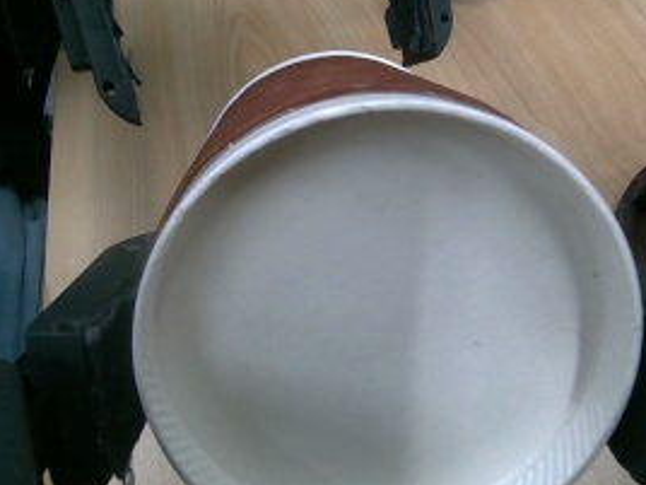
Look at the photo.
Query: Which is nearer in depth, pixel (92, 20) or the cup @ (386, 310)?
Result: the cup @ (386, 310)
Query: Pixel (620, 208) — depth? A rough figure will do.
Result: around 0.21 m
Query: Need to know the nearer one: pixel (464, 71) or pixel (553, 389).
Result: pixel (553, 389)
